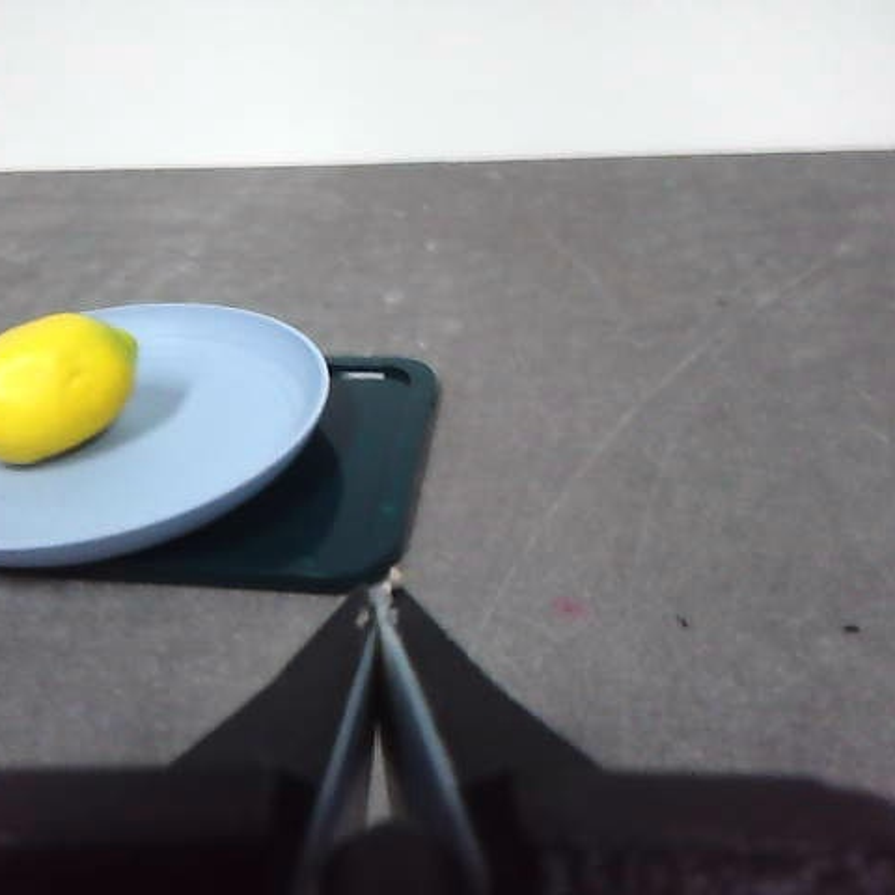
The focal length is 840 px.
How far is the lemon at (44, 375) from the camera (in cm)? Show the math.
Physical size ≈ 5.5 cm
Edge pixels: (24, 325), (73, 446)
Size in the image = √((73 − 24)² + (446 − 325)²) = 131 px
Distance from the camera = focal length × physical size / size in the image = 840 × 5.5 / 131 = 35.3 cm
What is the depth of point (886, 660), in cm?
26.2
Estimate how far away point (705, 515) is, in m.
0.32
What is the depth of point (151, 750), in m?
0.26
